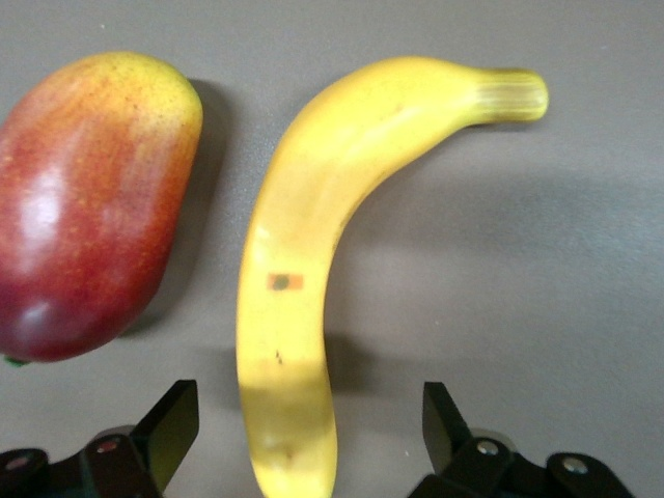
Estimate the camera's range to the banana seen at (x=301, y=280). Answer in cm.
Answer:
13.6 centimetres
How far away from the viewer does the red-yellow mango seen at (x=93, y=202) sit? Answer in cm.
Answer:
12.4 centimetres
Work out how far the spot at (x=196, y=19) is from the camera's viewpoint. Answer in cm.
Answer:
16.2 centimetres
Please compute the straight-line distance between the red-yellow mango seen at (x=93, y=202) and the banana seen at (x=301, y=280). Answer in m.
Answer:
0.069 metres
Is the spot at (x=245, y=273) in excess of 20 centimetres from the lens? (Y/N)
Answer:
N
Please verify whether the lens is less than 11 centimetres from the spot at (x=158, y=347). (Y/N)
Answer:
N
